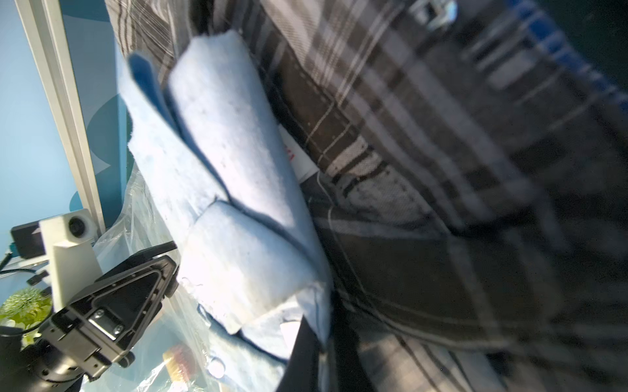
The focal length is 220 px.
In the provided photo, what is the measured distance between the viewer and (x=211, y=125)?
0.07 metres

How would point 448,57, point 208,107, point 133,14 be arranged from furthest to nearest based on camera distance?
1. point 133,14
2. point 208,107
3. point 448,57

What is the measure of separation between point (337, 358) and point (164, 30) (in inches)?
6.60

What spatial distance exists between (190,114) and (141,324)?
0.23m

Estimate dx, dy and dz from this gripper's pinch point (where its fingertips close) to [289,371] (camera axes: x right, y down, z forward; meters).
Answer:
(-0.011, -0.004, -0.034)

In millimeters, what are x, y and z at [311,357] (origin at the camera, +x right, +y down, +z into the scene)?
(0, 46, 64)

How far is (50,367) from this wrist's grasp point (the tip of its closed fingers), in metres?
0.27

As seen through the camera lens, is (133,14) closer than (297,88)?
No

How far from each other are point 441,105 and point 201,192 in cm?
8.6

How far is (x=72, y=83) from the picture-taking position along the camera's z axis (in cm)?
27.8

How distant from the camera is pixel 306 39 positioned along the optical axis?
0.07 meters

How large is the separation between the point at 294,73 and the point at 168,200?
0.267 ft

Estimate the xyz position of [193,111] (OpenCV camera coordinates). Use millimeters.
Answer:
(-40, -25, 74)

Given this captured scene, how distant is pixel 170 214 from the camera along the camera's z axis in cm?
10.9

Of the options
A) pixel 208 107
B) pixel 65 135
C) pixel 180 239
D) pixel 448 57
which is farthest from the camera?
pixel 65 135

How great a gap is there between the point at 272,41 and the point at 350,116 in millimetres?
35

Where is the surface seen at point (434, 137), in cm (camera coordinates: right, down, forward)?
(3.0, -1.2, 5.4)

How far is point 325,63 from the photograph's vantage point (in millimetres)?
64

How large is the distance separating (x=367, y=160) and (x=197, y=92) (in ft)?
0.20

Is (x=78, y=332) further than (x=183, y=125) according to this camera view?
Yes

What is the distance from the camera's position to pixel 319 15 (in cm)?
5.8

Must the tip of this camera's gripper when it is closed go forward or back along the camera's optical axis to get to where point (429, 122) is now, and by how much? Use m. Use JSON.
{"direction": "back", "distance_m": 0.041}

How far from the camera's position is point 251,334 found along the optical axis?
0.351 ft

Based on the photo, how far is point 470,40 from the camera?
4.6cm

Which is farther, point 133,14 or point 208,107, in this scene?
point 133,14

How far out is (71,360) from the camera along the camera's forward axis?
7.45 inches

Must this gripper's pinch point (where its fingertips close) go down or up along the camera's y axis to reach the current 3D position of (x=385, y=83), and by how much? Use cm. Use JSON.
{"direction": "up", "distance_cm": 7.6}
